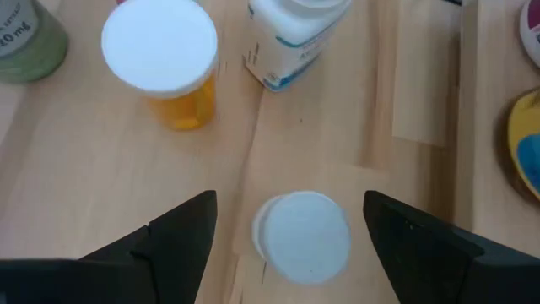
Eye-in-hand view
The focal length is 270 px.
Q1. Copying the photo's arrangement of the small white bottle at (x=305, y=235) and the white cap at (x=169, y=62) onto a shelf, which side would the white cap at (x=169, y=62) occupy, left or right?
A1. left

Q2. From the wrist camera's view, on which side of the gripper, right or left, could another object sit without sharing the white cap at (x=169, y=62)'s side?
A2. right

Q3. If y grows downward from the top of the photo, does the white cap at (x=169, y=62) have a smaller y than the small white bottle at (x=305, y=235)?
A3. yes

